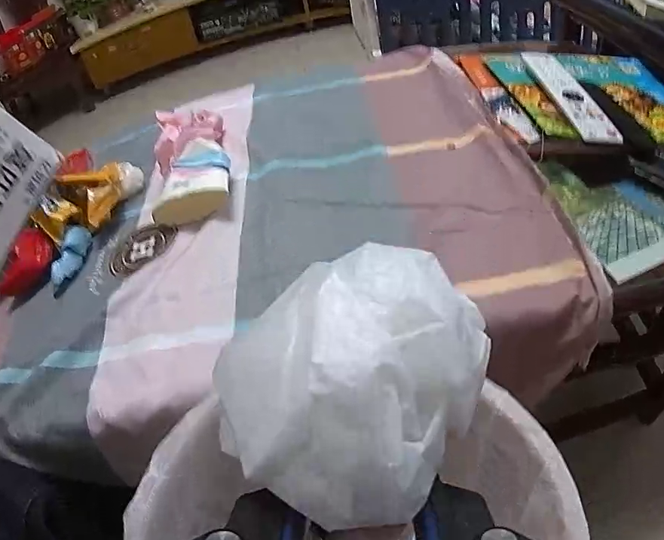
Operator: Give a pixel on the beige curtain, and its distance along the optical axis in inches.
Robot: not found
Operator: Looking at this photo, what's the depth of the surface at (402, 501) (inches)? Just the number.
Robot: 3.1
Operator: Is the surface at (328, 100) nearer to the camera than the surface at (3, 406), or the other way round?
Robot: surface at (3, 406)
